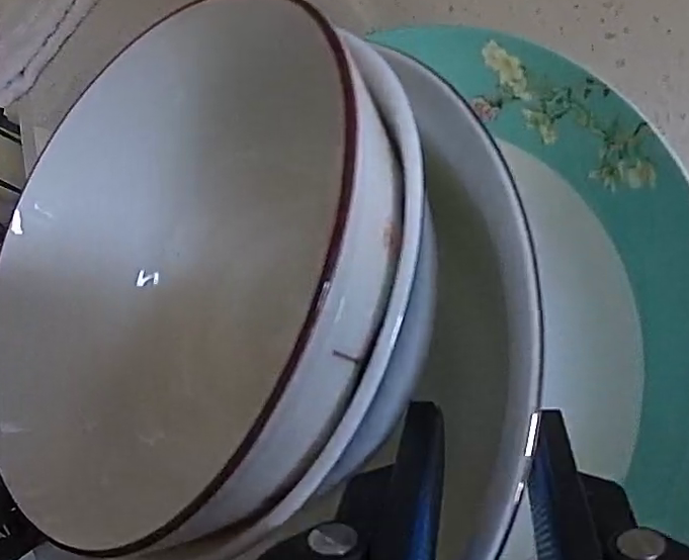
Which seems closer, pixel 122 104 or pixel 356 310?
pixel 356 310

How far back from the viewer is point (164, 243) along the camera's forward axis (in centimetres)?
16.3

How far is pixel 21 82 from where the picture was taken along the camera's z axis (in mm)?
478

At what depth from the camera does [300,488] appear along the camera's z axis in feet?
0.335

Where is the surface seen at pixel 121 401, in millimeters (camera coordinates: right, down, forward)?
(-58, 30, 149)

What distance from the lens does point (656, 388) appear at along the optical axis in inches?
4.50

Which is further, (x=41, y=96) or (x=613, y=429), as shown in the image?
(x=41, y=96)

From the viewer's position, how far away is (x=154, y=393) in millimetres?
148

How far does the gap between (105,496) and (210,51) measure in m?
0.105

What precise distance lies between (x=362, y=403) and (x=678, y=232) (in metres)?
0.077

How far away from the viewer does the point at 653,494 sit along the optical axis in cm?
10.8

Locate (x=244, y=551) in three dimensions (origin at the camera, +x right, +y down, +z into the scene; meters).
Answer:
(-0.021, 0.050, 0.108)

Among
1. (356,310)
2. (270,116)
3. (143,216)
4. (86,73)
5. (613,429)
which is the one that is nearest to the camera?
(356,310)

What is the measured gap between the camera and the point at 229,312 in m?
0.146

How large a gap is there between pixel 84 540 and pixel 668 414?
0.397 feet

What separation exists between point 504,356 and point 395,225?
29mm

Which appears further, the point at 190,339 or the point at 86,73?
the point at 86,73

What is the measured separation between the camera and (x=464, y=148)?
0.117 m

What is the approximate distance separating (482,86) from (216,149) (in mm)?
77

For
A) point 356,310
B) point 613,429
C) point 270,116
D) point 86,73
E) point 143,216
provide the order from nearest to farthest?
point 356,310
point 613,429
point 270,116
point 143,216
point 86,73

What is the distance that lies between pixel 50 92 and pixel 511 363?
478 mm

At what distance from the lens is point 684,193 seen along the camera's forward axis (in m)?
0.119

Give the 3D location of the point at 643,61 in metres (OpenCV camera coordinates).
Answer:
(0.099, -0.076, 0.184)
